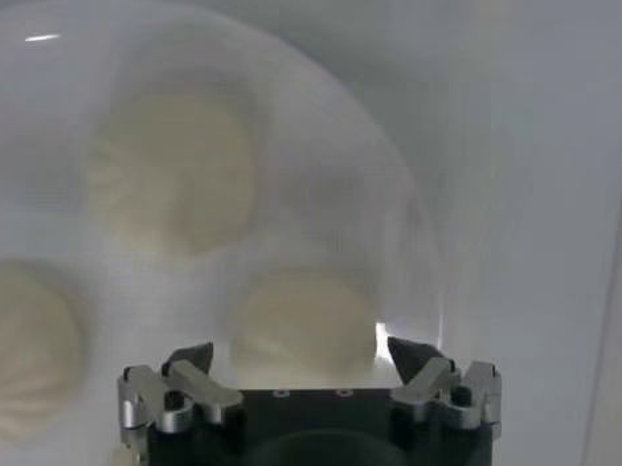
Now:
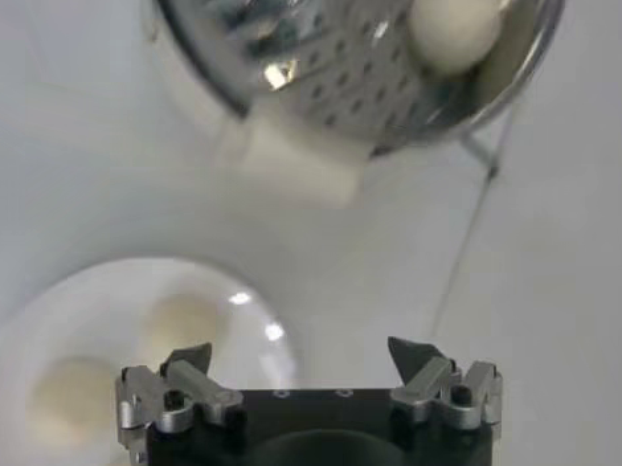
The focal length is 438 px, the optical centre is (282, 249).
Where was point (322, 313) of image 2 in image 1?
[459, 54]
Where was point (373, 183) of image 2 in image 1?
out of view
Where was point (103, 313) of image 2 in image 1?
[20, 134]
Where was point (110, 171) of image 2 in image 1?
out of view
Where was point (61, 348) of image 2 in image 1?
out of view
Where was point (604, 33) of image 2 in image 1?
out of view
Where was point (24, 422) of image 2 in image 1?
out of view
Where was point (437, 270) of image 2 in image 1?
out of view
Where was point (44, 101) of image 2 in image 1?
out of view
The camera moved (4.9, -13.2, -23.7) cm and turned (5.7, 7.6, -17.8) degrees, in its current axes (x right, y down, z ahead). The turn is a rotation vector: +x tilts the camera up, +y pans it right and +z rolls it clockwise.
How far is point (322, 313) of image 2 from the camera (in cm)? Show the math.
Same point in image 1: (459, 54)
Lens distortion: small
With the camera's turn undone = (459, 54) rotated by (-5.7, -7.6, 17.8) degrees = (431, 161)
Parallax in y = 161 − 313 = -152 px
Pixels from centre = 161 − 249 = -88 px
Depth = (focal length × move down − pixels from centre × move ahead) ÷ parallax = (438 × (-13.2) − (-88) × (-23.7)) ÷ (-152) = (-5781.6 − 2085.6) ÷ (-152) = -7867.2 ÷ (-152) = 51.8 cm
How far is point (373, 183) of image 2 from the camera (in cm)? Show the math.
Same point in image 1: out of view, so can't triangulate
Depth by eye ≈ 52.2 cm
